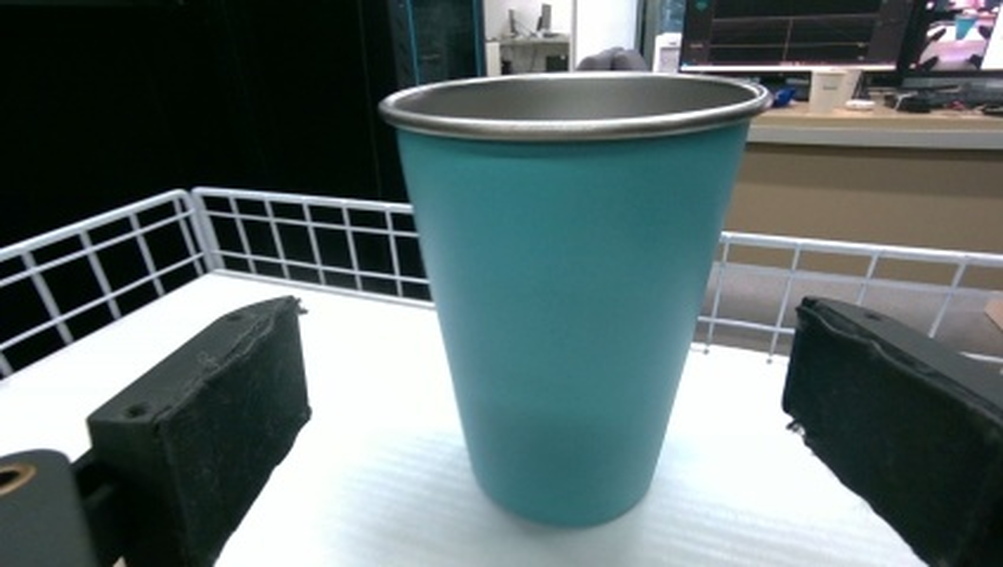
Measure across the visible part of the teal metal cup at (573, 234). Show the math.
True span ≈ 13.2 cm
Edge pixels: (573, 74), (573, 525)
Span in the image = 525 - 74 = 451 px
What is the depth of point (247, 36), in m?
1.209
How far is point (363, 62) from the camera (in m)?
1.161
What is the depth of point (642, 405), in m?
0.123
